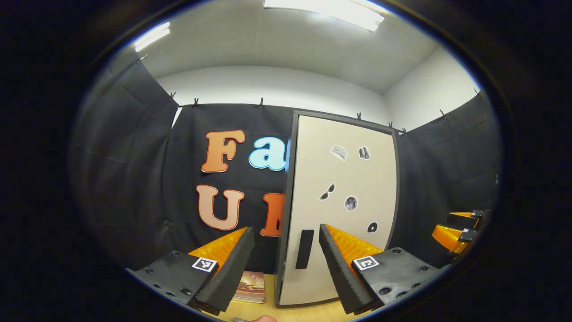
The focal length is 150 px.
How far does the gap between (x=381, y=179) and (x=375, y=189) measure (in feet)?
0.151

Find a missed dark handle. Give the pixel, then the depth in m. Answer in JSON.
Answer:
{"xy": [304, 249], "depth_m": 0.318}

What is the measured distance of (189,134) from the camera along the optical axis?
835 mm

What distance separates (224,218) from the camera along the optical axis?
716mm

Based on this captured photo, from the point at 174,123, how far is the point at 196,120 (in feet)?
0.641

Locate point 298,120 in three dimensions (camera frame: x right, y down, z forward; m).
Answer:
(0.040, -0.145, 0.419)

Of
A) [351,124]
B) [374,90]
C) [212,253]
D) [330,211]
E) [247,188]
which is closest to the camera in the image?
[212,253]

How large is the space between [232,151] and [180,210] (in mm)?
582

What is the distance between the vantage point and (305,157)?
1.267 ft

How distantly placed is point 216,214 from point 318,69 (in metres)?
2.415

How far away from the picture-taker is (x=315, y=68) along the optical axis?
68.05 inches

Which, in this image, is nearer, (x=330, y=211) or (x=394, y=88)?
(x=330, y=211)

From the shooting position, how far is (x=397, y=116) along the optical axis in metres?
1.564

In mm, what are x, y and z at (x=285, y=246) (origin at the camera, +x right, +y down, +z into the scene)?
(0, 259, 325)

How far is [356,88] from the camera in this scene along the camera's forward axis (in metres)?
1.753

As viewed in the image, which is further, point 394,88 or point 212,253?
point 394,88

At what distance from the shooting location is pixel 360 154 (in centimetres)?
40.3

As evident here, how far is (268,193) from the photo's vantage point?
75.2cm
